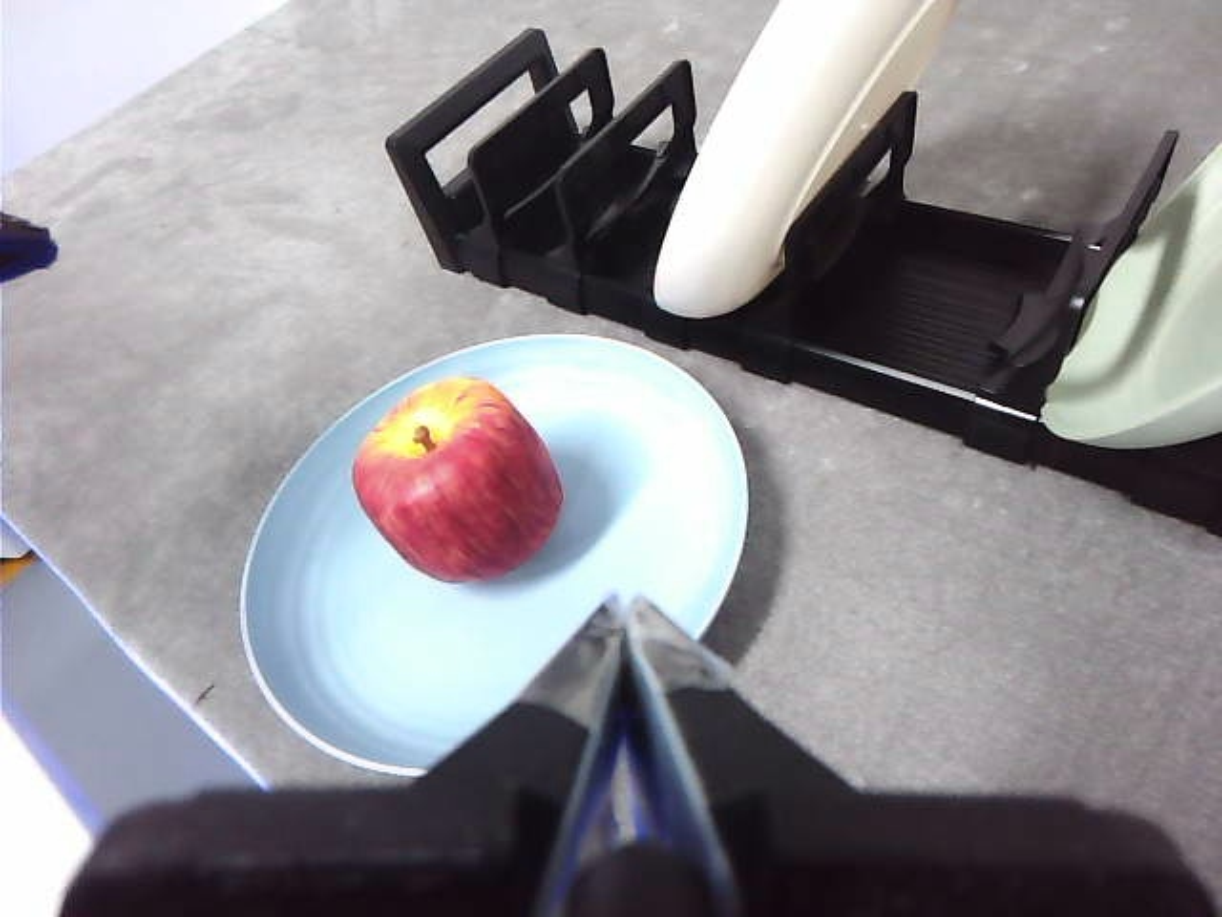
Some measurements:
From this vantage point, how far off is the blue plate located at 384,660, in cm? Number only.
32.5
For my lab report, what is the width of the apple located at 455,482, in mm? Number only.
64
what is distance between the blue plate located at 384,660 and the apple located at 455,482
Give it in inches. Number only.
3.2
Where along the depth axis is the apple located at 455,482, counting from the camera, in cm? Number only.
29.2
